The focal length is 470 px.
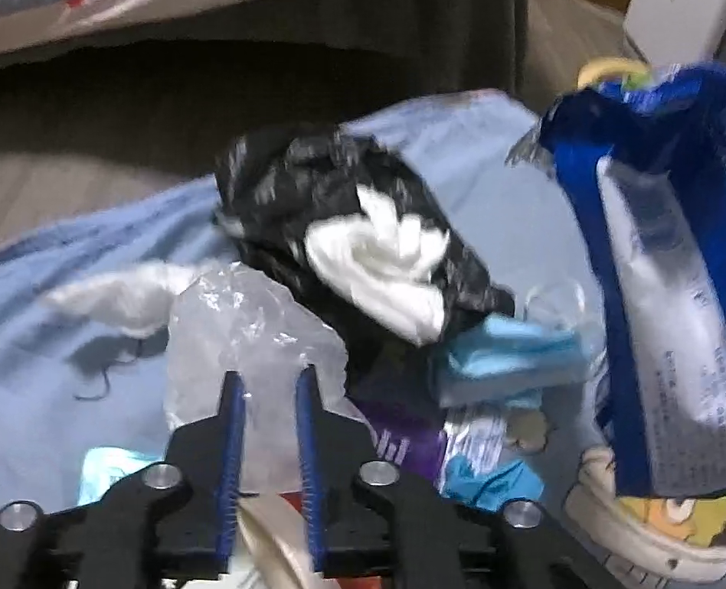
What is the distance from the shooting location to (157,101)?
2.206 ft

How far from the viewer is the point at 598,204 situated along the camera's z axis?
13.1 cm

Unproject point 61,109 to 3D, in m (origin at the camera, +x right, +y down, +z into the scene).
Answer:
(-0.510, -0.323, 0.648)

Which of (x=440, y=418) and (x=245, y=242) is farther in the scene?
(x=440, y=418)

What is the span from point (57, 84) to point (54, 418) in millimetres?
781

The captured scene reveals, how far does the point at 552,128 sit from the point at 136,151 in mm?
638

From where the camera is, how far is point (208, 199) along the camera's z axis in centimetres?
26.2

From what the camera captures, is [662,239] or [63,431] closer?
[662,239]

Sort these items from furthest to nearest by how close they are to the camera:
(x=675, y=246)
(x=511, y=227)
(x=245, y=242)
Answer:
(x=511, y=227), (x=245, y=242), (x=675, y=246)

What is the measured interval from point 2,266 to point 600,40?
53.41 inches

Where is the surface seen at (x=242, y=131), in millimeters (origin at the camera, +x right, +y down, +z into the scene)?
(-173, -242, 651)

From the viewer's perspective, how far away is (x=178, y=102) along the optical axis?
26.49 inches

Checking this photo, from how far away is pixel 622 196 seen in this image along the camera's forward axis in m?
0.125

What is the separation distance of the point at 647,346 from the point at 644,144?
0.058m

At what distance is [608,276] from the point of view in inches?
5.28

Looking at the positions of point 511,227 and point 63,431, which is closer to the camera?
point 63,431

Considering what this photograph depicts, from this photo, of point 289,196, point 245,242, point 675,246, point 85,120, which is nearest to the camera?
point 675,246

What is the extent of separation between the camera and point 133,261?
0.236 metres

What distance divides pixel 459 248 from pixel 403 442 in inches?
3.88

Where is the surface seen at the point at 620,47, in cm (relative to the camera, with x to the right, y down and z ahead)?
(74.2, -64.3, 102.2)

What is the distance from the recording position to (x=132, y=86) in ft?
2.254

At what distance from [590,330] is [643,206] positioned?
0.153 metres

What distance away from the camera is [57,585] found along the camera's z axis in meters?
0.055
